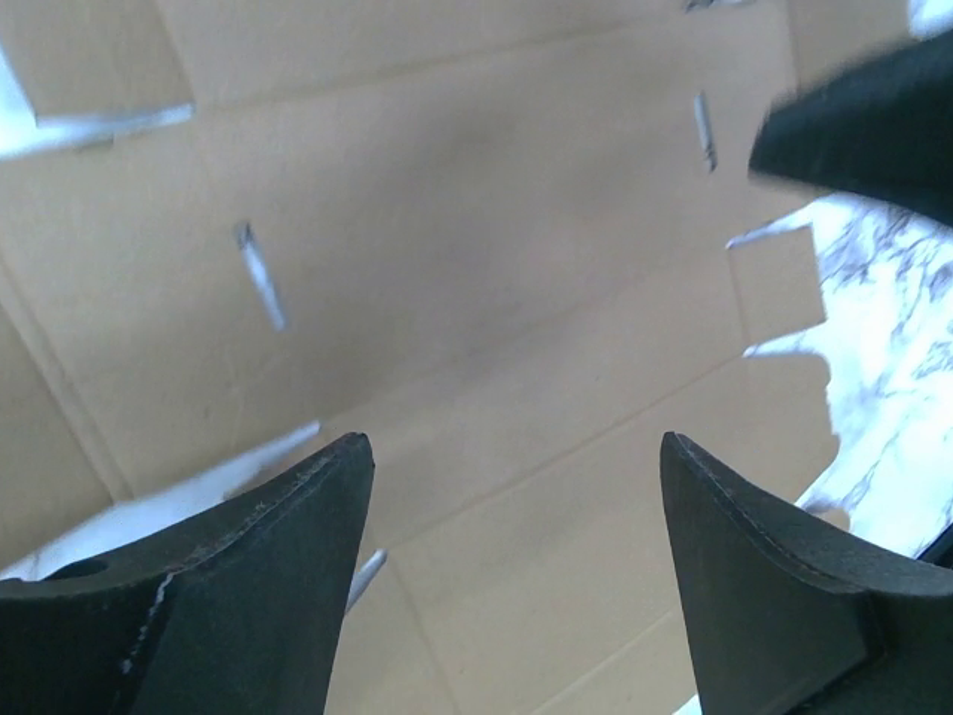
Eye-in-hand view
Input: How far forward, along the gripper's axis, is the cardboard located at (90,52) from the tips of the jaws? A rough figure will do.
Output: 8 centimeters
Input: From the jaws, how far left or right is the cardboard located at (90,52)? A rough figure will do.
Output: 10 centimeters to the left
